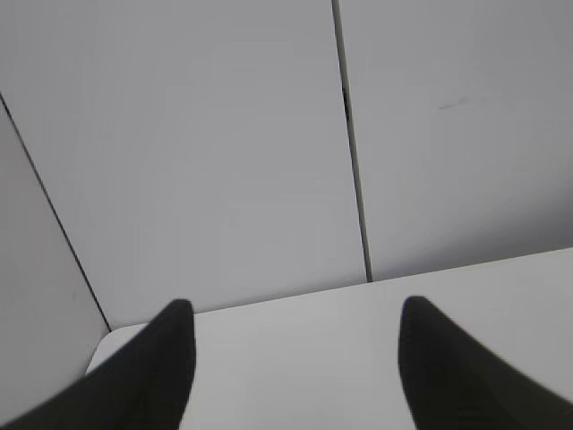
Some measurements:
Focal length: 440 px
Prompt: Is the surface at (348, 239) located more distant from the camera compared to the surface at (385, 397)?
Response: Yes.

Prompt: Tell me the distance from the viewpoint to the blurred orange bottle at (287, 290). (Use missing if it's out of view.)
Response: missing

